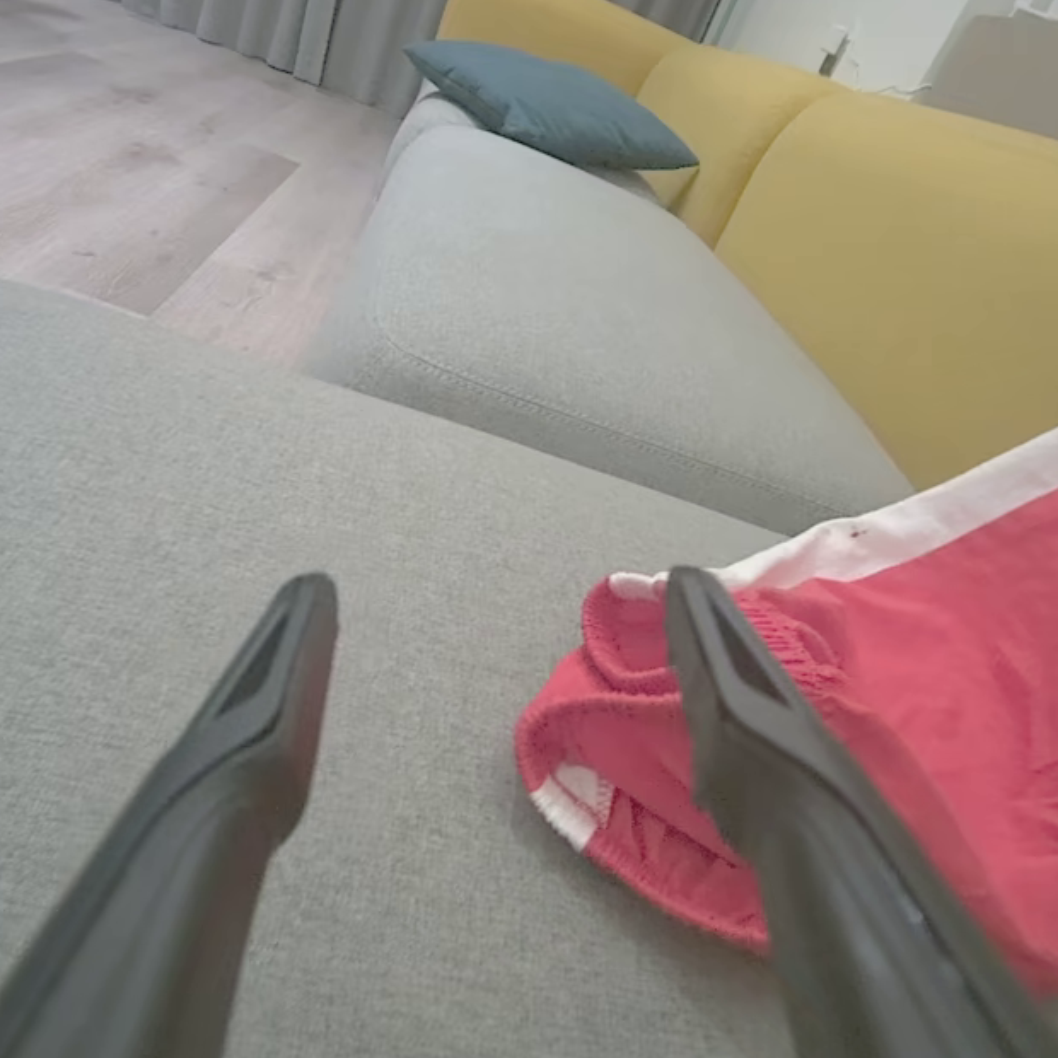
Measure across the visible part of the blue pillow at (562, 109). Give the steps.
Real span ≈ 65.9 cm
Edge pixels: (406, 47), (696, 163)
Span in pixels = √((696 - 406)² + (163 - 47)²) = 312 px
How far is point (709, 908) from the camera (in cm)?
21.7
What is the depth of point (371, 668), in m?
0.260
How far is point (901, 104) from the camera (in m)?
1.267
